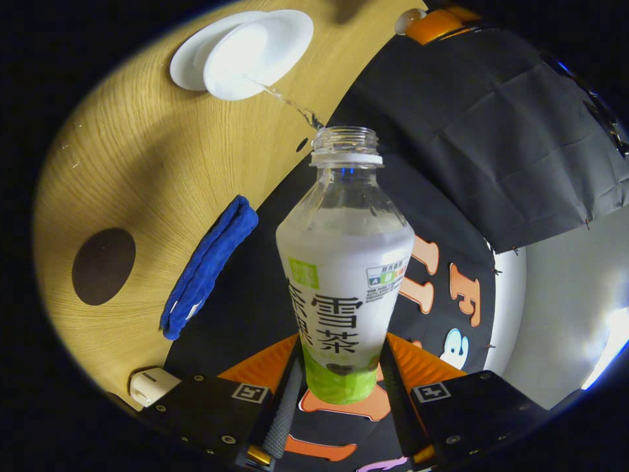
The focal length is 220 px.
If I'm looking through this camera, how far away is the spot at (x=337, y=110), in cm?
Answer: 63.7 cm
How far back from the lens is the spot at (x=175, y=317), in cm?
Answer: 27.2 cm
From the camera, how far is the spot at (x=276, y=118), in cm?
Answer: 29.5 cm
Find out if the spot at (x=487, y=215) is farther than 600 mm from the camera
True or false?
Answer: true
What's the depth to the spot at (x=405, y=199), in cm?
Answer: 73.2 cm
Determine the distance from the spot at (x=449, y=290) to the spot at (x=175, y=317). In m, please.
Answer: 0.855 m
